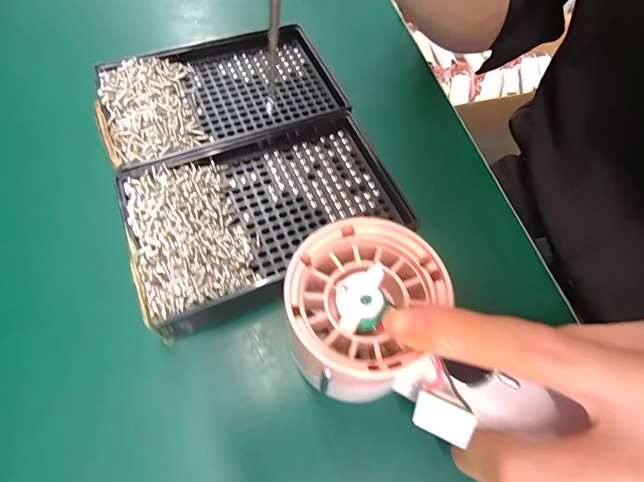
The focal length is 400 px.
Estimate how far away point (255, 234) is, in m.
0.20
